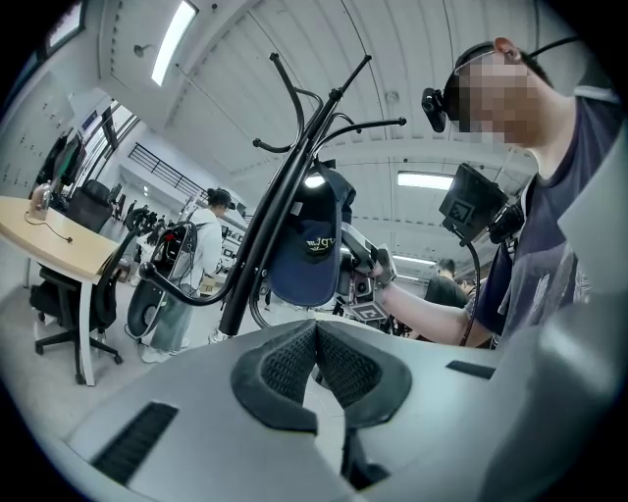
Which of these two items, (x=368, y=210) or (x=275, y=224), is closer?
(x=275, y=224)

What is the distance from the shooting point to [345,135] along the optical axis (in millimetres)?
1564

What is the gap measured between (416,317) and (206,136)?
11.248 ft

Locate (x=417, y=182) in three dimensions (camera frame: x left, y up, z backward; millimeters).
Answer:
(-1197, 770, -1446)

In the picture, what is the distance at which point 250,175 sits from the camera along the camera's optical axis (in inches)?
103.59

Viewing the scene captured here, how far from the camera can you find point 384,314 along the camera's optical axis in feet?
0.738

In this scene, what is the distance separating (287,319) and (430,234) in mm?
3825

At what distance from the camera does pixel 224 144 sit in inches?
82.29

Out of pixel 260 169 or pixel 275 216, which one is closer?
pixel 275 216

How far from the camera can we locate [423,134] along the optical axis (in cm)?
117.1

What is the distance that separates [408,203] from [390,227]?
32.45 inches

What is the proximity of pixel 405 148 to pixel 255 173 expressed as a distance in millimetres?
2476

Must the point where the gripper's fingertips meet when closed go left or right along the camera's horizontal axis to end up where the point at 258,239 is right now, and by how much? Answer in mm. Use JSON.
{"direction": "left", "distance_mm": 93}

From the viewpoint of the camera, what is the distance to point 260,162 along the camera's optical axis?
2436 millimetres

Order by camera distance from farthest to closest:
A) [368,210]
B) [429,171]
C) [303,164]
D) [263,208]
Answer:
[368,210] → [429,171] → [303,164] → [263,208]

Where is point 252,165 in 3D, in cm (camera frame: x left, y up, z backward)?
(120.0, 163.2, -255.2)

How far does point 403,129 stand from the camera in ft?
4.025

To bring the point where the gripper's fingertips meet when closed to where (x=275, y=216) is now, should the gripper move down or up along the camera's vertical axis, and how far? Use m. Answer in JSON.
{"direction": "up", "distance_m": 0.105}

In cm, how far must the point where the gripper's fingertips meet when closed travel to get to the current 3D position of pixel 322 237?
14.6

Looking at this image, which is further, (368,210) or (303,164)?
(368,210)

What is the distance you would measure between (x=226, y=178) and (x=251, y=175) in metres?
1.025

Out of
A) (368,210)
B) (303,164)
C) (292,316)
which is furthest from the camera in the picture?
(292,316)

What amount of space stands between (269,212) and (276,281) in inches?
4.29

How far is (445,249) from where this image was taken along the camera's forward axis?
3.055 metres

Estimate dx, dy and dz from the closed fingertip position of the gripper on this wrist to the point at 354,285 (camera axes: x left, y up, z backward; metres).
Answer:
(-0.063, -0.012, -0.143)

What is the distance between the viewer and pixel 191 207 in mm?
2095

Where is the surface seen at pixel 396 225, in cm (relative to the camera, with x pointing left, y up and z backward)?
(-178.8, 52.0, -297.2)
